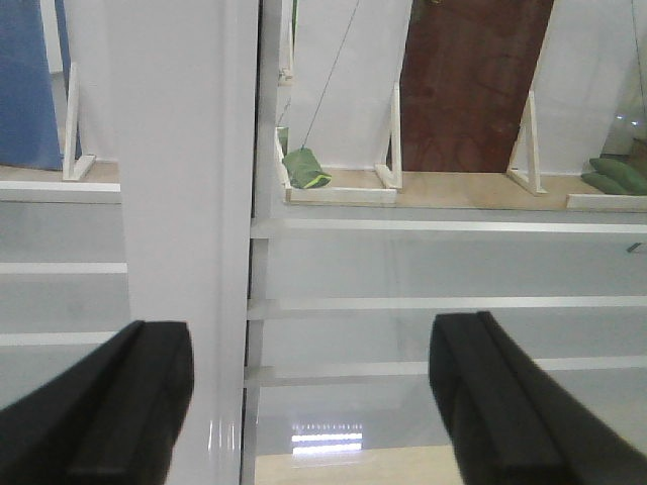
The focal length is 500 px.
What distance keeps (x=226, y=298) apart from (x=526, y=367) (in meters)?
0.266

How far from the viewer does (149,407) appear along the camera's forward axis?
0.282 feet

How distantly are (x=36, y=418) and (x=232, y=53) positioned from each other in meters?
0.237

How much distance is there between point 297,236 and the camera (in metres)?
0.348

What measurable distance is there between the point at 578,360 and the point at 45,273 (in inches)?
17.07

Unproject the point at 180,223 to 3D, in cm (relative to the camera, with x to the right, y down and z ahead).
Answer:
(-8.5, 0.1, 31.4)

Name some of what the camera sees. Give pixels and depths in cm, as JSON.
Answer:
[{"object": "wide white stile", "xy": [183, 202], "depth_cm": 31.0}]

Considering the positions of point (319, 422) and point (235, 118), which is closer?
point (235, 118)

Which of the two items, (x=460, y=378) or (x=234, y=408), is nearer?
(x=460, y=378)

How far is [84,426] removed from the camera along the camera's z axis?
0.080 metres

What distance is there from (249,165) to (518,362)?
23.3 centimetres

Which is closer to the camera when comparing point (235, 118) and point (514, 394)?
point (514, 394)

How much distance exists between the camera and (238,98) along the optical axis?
0.289m

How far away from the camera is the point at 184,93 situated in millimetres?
284

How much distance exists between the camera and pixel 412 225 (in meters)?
0.389

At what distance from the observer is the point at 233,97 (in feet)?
0.946

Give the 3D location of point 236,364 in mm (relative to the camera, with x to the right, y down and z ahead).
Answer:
(-58, 104, 365)

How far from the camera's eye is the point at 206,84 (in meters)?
0.283
